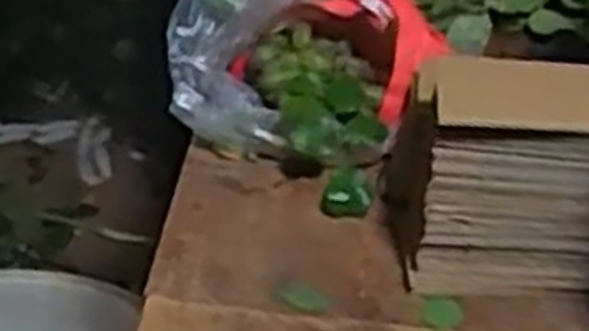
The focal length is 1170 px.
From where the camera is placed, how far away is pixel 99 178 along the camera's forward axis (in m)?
2.252

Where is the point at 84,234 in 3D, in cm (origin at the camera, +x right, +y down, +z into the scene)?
(-37.9, 12.5, 209.3)

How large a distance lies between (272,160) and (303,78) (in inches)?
2.96

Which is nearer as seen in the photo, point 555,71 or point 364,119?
point 555,71

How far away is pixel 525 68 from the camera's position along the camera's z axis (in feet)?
2.614

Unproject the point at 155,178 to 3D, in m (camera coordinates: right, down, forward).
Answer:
(-0.254, 0.024, 2.125)

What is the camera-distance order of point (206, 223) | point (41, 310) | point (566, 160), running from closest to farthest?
1. point (566, 160)
2. point (206, 223)
3. point (41, 310)

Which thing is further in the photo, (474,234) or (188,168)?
(188,168)

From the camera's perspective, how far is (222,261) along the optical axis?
0.849 m

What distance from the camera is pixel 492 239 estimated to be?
0.793 metres

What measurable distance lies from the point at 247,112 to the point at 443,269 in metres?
0.214

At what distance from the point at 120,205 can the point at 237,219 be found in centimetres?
125.7

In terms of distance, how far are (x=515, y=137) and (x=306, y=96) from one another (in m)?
0.223

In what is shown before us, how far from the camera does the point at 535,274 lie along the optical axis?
80.2 centimetres

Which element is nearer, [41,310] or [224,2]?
[224,2]

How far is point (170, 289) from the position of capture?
0.824 m

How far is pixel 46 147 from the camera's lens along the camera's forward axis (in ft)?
7.713

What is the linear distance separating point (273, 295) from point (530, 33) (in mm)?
433

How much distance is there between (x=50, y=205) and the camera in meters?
2.167

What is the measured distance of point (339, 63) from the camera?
37.68 inches

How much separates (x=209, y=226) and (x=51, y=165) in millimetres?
1507

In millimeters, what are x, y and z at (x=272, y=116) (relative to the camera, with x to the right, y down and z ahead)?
(-18, -39, 920)

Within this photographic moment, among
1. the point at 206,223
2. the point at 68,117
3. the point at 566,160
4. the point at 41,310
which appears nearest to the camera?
the point at 566,160
